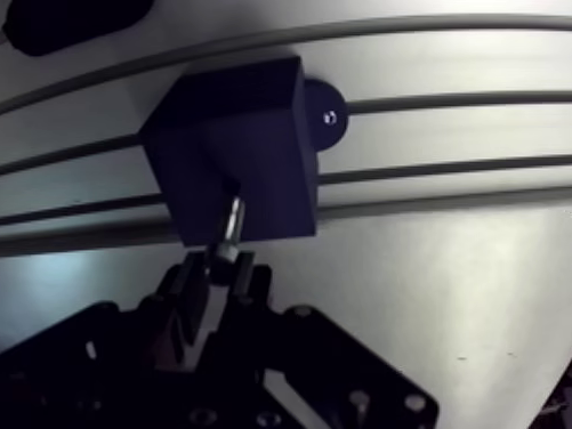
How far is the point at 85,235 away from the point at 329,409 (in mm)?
294

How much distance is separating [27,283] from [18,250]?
43mm

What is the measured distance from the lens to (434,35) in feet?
0.73

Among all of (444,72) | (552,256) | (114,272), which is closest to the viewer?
(444,72)

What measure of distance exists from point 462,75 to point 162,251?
0.805 feet

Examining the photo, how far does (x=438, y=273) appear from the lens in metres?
0.33

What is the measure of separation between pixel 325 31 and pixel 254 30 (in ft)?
0.13

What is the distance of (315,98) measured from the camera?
24.2 cm

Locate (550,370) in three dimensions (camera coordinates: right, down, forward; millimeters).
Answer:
(299, 175, 406)

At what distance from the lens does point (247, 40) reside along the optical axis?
237 millimetres

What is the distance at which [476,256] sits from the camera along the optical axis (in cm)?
31.2

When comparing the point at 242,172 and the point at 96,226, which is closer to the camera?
the point at 242,172

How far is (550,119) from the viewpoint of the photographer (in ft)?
0.80

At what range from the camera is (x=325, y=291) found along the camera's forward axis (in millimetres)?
351

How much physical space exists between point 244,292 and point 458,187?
200 millimetres

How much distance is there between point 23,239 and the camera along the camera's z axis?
0.35 m

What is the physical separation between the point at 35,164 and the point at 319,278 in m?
0.24

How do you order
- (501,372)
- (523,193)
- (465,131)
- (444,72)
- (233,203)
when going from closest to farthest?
1. (233,203)
2. (444,72)
3. (465,131)
4. (523,193)
5. (501,372)

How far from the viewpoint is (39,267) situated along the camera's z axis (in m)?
0.35

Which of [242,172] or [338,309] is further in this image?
[338,309]

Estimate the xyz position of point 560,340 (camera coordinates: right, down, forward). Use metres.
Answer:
(0.281, 0.129, 0.372)

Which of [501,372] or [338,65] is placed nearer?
[338,65]

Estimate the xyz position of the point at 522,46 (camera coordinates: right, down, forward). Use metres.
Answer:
(0.138, -0.101, 0.217)
